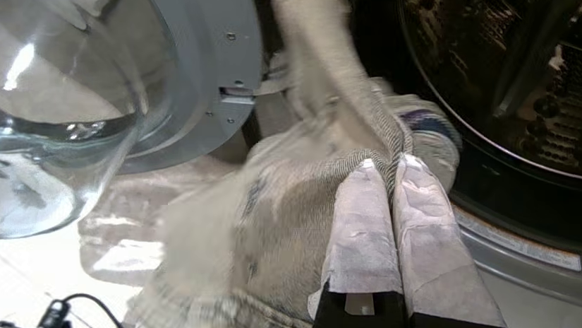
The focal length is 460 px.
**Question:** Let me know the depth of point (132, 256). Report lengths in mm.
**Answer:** ~923mm

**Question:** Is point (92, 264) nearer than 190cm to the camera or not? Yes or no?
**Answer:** yes

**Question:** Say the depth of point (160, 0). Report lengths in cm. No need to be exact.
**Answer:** ~36cm

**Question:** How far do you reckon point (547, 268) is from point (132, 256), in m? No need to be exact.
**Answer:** ~0.74m

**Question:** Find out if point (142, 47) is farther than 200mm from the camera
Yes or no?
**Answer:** yes

